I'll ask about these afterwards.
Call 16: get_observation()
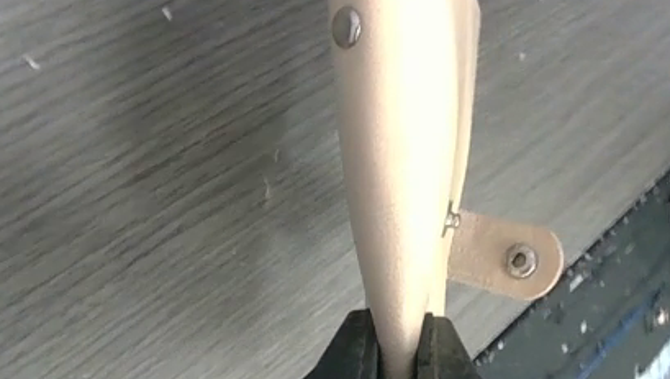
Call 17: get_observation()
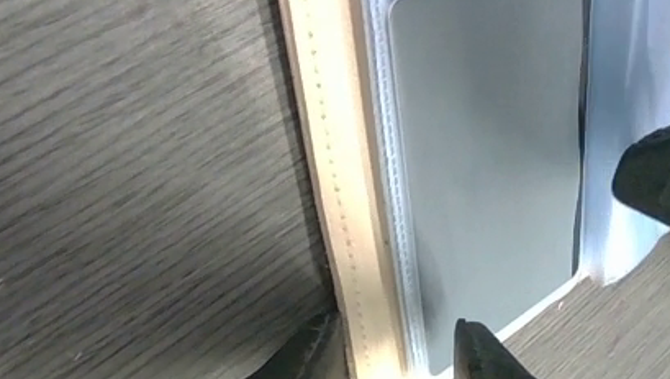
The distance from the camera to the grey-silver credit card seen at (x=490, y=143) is 15.2 cm.
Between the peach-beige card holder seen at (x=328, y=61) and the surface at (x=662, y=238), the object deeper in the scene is the surface at (x=662, y=238).
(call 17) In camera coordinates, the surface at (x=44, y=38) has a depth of 10.3 cm.
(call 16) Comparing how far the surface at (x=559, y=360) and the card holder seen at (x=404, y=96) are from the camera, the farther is the surface at (x=559, y=360).
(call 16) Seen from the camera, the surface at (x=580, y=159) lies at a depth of 31.4 cm.
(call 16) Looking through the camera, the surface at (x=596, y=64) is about 30.9 cm away.
